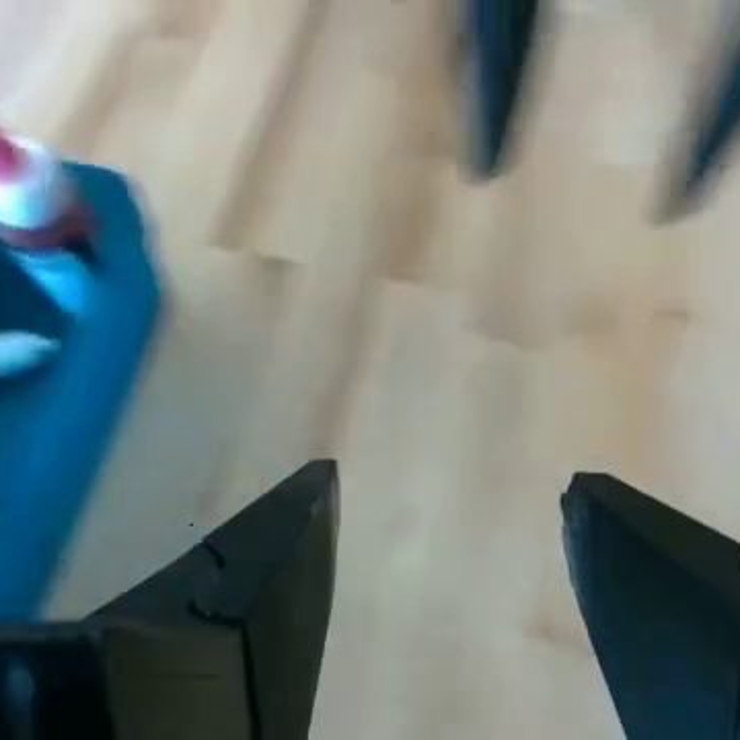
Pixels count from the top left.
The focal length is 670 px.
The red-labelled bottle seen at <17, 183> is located 7.3 in from the end effector's fingertips.
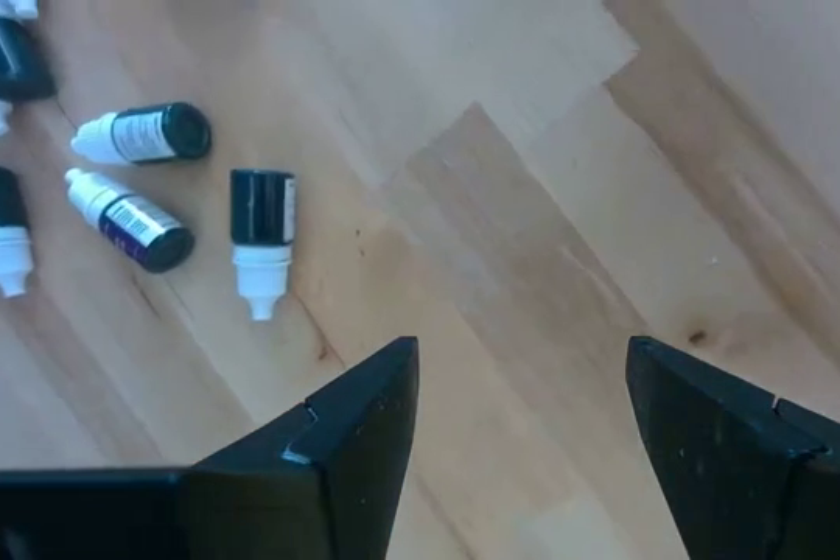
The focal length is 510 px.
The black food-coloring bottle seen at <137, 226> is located 5.5 in from the end effector's fingertips.
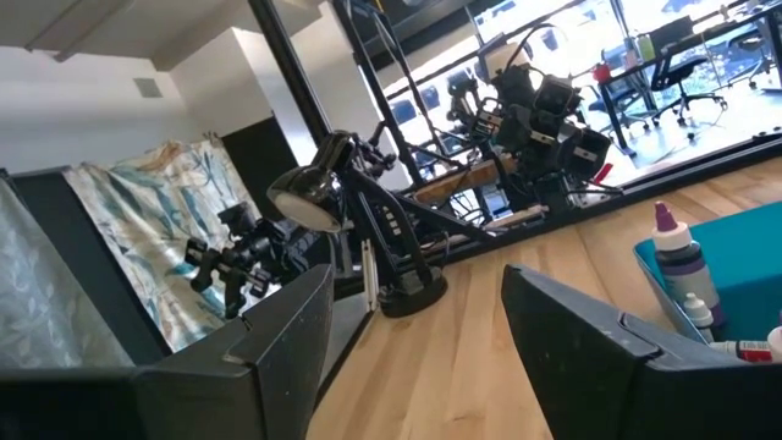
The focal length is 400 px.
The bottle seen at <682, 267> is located 13.0 in from the end effector's fingertips.
